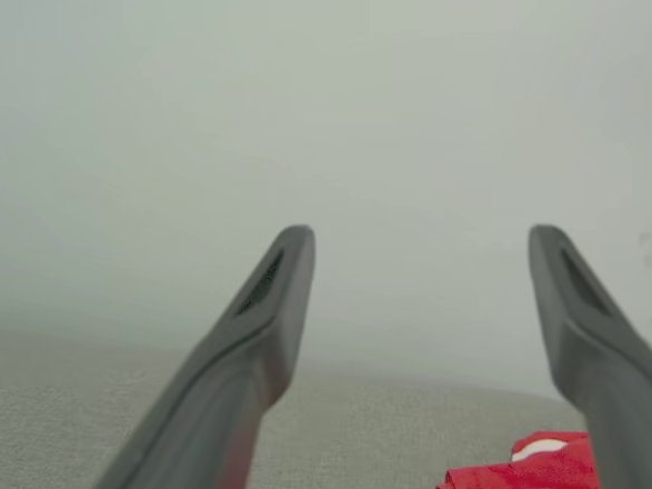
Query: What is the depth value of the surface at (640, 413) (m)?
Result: The camera sees the surface at (640, 413) at a depth of 0.067 m.
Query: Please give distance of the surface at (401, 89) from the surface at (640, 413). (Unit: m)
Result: The surface at (401, 89) and the surface at (640, 413) sit about 0.497 m from each other.
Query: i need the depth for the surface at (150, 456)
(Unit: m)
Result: The surface at (150, 456) sits 0.067 m from the camera.
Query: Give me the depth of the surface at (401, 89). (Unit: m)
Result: The camera sees the surface at (401, 89) at a depth of 0.530 m.
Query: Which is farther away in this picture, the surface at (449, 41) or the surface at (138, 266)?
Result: Between the surface at (449, 41) and the surface at (138, 266), the one lying at greater depth is the surface at (138, 266).
